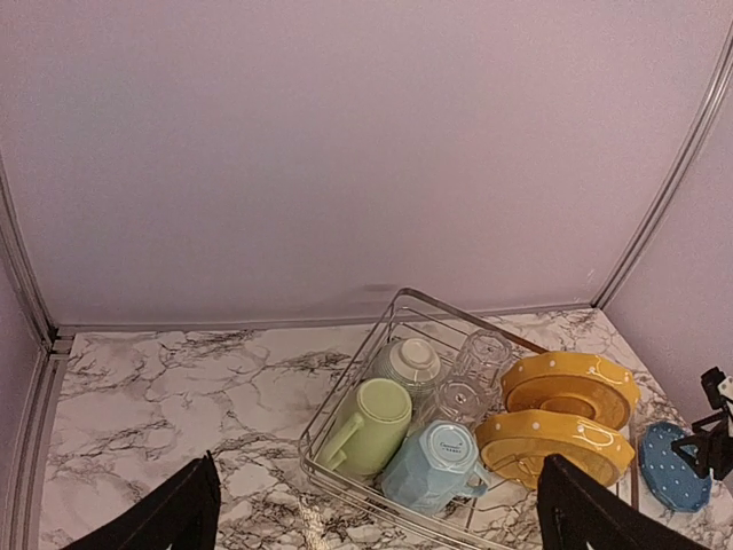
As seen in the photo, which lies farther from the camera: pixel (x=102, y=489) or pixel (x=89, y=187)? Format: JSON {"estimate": "pixel (x=89, y=187)"}
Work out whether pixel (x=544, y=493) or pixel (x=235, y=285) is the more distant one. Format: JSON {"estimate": "pixel (x=235, y=285)"}
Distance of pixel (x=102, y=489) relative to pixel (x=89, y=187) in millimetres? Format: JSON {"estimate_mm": 364}
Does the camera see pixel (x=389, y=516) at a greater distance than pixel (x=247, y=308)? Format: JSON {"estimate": false}
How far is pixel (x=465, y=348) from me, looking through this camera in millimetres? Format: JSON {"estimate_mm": 490}
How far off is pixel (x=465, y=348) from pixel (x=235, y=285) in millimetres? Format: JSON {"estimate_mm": 340}
